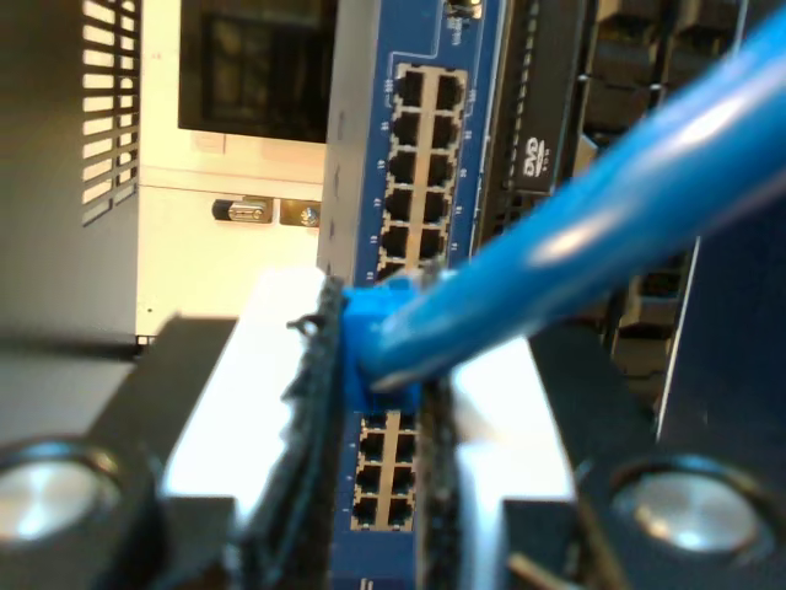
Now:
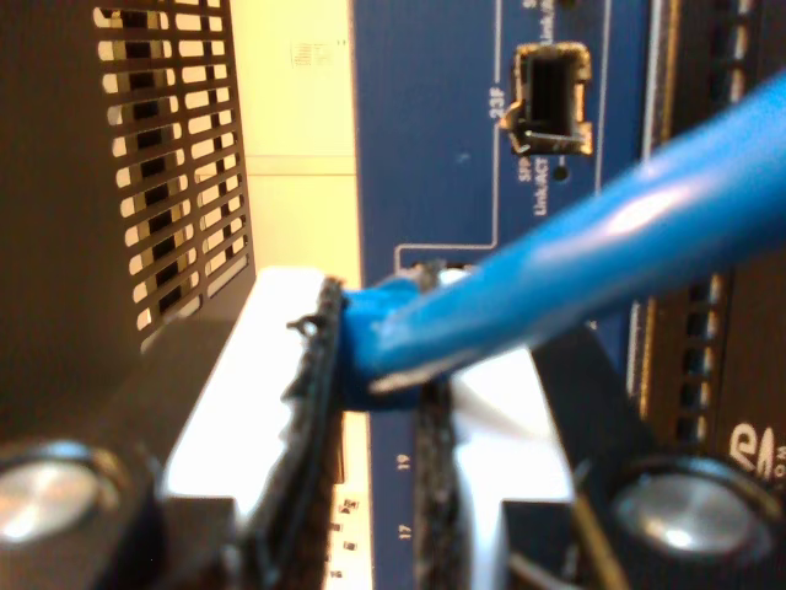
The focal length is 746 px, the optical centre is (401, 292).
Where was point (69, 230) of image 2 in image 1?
[51, 91]
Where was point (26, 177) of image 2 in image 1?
[38, 41]
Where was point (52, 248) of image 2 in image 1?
[42, 100]
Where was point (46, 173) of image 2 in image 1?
[46, 43]
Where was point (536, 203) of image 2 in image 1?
[454, 38]
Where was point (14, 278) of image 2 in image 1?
[25, 111]
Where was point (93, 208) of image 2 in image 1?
[62, 82]
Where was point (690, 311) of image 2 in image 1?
[514, 88]
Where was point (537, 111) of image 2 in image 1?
out of view
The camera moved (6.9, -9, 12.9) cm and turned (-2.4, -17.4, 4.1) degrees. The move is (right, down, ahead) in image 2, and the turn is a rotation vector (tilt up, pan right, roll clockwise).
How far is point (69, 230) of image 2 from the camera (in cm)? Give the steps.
Same point in image 1: (51, 91)
Lens distortion: small
With the camera's turn undone = (51, 91) rotated by (2.4, 17.4, -4.1) degrees = (284, 93)
Parallax in x = 284 - 69 = 215 px
Pixels from centre = 284 - 401 = -117 px
Depth = (focal length * move right - pixels from centre * move ahead) / parallax = (746 * 6.9 - (-117) * 12.9) / 215 = (5147.4 - (-1509.3)) / 215 = 6656.7 / 215 = 31.0 cm
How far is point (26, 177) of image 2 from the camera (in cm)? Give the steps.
Same point in image 1: (38, 41)
Lens distortion: small
With the camera's turn undone = (38, 41) rotated by (2.4, 17.4, -4.1) degrees = (270, 48)
Parallax in x = 270 - 26 = 244 px
Pixels from centre = 270 - 401 = -131 px
Depth = (focal length * move right - pixels from centre * move ahead) / parallax = (746 * 6.9 - (-131) * 12.9) / 244 = (5147.4 - (-1689.9)) / 244 = 6837.3 / 244 = 28.0 cm
